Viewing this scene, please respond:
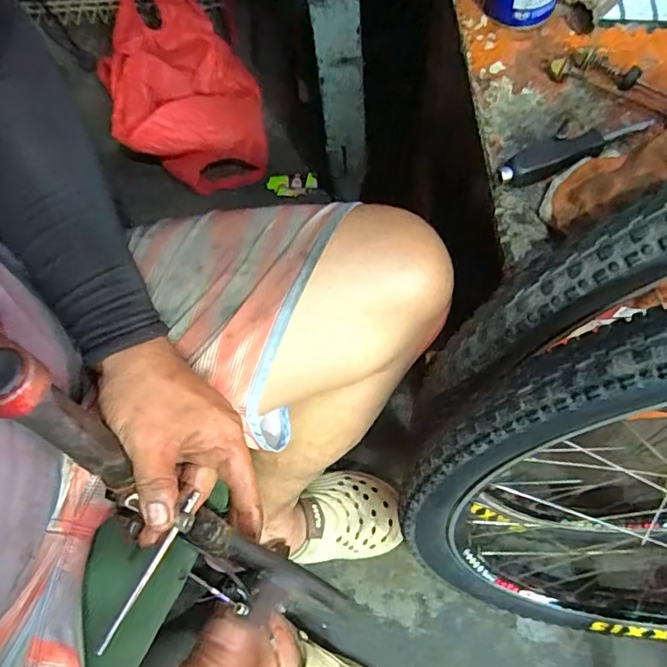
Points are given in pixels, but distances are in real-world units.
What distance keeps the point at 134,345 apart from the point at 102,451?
0.076 metres

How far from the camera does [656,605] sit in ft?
2.225

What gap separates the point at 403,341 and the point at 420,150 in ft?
1.552

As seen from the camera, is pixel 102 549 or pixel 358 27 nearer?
pixel 102 549

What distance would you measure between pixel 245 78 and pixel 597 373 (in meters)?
1.010

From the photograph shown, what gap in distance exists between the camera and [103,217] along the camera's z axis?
0.377 meters

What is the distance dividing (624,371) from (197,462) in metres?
0.285

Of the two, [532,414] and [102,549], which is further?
[102,549]

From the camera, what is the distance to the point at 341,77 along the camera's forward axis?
77.3cm

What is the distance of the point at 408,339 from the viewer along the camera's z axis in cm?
46.8

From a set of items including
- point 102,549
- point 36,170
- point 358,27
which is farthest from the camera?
point 358,27

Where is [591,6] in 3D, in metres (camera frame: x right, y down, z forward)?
(0.238, -0.300, 0.517)

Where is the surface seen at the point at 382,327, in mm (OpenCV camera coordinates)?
(40, -5, 443)

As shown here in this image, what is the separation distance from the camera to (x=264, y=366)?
1.452 ft

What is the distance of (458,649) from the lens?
0.723 m

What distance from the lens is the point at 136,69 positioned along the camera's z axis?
1082mm

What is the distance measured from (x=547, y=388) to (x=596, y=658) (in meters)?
0.609

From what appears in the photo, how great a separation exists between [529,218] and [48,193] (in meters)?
0.356

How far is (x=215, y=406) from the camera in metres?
0.383

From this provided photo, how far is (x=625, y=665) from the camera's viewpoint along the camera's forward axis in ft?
2.306

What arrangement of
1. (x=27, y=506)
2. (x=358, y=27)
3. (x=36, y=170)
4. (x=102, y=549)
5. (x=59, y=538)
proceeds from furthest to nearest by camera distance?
(x=358, y=27) > (x=102, y=549) > (x=59, y=538) > (x=36, y=170) > (x=27, y=506)

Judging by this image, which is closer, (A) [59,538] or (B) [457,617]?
(A) [59,538]

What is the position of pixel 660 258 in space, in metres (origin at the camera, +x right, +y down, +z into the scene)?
(0.200, -0.046, 0.331)
